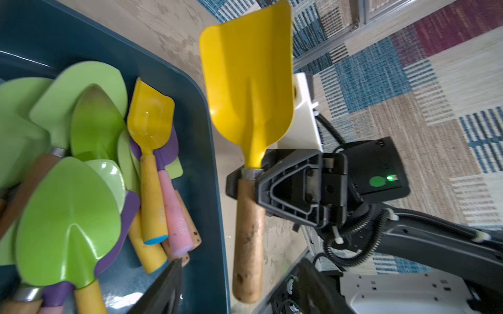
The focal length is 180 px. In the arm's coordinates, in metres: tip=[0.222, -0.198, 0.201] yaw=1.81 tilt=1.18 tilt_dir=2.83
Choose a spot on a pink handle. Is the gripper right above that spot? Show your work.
Pink handle: pixel (180, 240)
Spot straight below the gripper: (118, 245)
Offset right in the image ≈ 0.048 m
Offset up in the image ≈ 0.006 m
Image right, in the arm's axes = (cos(yaw), sin(yaw)) = (cos(1.81), sin(1.81)) = (-0.237, 0.972)
Image up, in the arm's axes = (-sin(yaw), cos(yaw)) = (-0.972, -0.237)
Move = offset right * image right + offset up * image up = 0.048 * (-0.237, 0.972) + 0.006 * (-0.972, -0.237) = (-0.017, 0.045) m
Target = tip + move = (0.222, -0.198) + (-0.017, 0.045) = (0.205, -0.153) m
Length of the move = sqrt((-0.017)^2 + 0.045^2) = 0.048 m
Lined up (within 0.02 m)? 0.048 >= 0.02, so no
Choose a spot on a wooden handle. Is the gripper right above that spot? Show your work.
Wooden handle: pixel (250, 220)
Spot straight below the gripper: (118, 245)
Offset right in the image ≈ 0.023 m
Offset up in the image ≈ 0.017 m
Image right, in the arm's axes = (cos(yaw), sin(yaw)) = (cos(1.81), sin(1.81)) = (-0.237, 0.972)
Image up, in the arm's axes = (-sin(yaw), cos(yaw)) = (-0.972, -0.237)
Move = offset right * image right + offset up * image up = 0.023 * (-0.237, 0.972) + 0.017 * (-0.972, -0.237) = (-0.022, 0.018) m
Target = tip + move = (0.222, -0.198) + (-0.022, 0.018) = (0.200, -0.180) m
Length of the move = sqrt((-0.022)^2 + 0.018^2) = 0.028 m
Lined up (within 0.02 m)? 0.028 >= 0.02, so no
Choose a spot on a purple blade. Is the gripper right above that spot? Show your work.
Purple blade: pixel (131, 205)
Spot straight below the gripper: (118, 245)
Offset right in the image ≈ 0.000 m
Offset up in the image ≈ 0.040 m
Image right, in the arm's axes = (cos(yaw), sin(yaw)) = (cos(1.81), sin(1.81)) = (-0.237, 0.972)
Image up, in the arm's axes = (-sin(yaw), cos(yaw)) = (-0.972, -0.237)
Move = offset right * image right + offset up * image up = 0.000 * (-0.237, 0.972) + 0.040 * (-0.972, -0.237) = (-0.039, -0.009) m
Target = tip + move = (0.222, -0.198) + (-0.039, -0.009) = (0.183, -0.207) m
Length of the move = sqrt((-0.039)^2 + (-0.009)^2) = 0.040 m
Lined up (within 0.02 m)? 0.040 >= 0.02, so no
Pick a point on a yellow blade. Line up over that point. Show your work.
Yellow blade: pixel (247, 52)
Spot straight below the gripper: (118, 245)
Offset right in the image ≈ -0.011 m (as if seen from straight overhead; perspective puts the point's pixel right of the landing spot)
Offset up in the image ≈ 0.127 m
Image right, in the arm's axes = (cos(yaw), sin(yaw)) = (cos(1.81), sin(1.81)) = (-0.237, 0.972)
Image up, in the arm's axes = (-sin(yaw), cos(yaw)) = (-0.972, -0.237)
Move = offset right * image right + offset up * image up = -0.011 * (-0.237, 0.972) + 0.127 * (-0.972, -0.237) = (-0.121, -0.041) m
Target = tip + move = (0.222, -0.198) + (-0.121, -0.041) = (0.101, -0.239) m
Length of the move = sqrt((-0.121)^2 + (-0.041)^2) = 0.128 m
Lined up before the move (within 0.02 m)? 0.128 >= 0.02, so no
